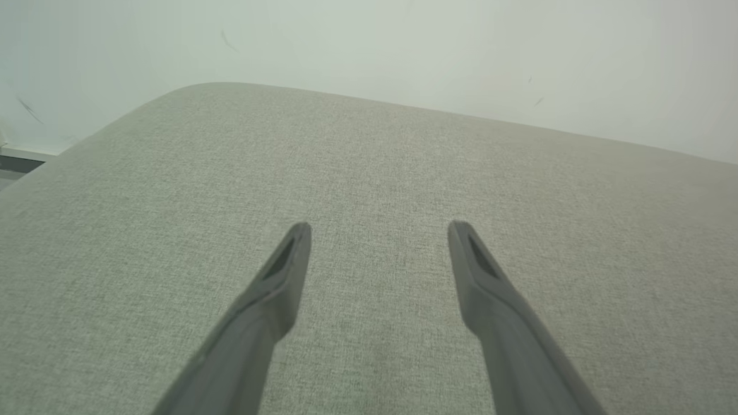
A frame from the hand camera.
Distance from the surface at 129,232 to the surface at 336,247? I get 144mm.
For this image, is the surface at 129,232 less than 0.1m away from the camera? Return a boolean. false
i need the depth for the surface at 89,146 It's 334mm away.
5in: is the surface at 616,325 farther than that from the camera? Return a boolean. true
